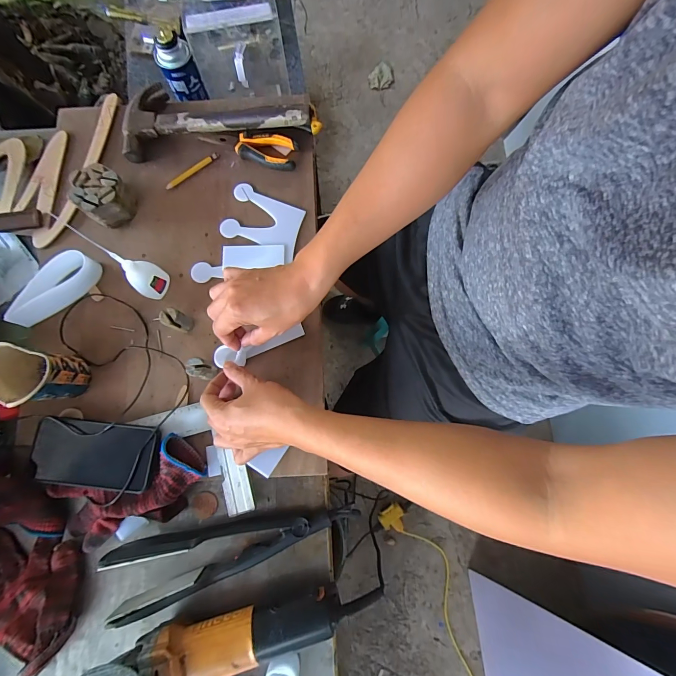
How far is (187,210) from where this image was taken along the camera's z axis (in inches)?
21.39

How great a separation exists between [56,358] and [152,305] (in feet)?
0.43

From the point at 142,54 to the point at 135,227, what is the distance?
0.58 meters

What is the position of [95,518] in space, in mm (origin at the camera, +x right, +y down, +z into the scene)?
(-309, 230, 446)

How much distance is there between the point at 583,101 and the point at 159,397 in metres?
0.54

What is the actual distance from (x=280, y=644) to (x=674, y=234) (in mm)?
516

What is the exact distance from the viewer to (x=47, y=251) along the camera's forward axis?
0.53 metres

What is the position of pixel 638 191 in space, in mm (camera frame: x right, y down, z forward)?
(198, -97, 231)

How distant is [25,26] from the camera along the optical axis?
4.600 ft

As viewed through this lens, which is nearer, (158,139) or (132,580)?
(132,580)

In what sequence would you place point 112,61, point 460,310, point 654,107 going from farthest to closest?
point 112,61 > point 460,310 > point 654,107

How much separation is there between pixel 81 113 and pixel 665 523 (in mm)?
854

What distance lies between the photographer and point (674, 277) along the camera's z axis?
0.641 feet

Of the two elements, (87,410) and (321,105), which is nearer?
(87,410)

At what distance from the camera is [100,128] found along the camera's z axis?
557mm

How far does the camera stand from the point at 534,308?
11.73 inches

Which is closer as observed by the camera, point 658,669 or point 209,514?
point 209,514

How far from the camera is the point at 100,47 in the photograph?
4.453 ft

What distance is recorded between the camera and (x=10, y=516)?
17.09 inches

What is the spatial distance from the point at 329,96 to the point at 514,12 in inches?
58.20

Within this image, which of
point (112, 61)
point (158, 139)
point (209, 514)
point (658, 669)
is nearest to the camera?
point (209, 514)

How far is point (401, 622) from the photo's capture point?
1079 millimetres

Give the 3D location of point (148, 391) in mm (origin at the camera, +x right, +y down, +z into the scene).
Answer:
(-262, 74, 485)
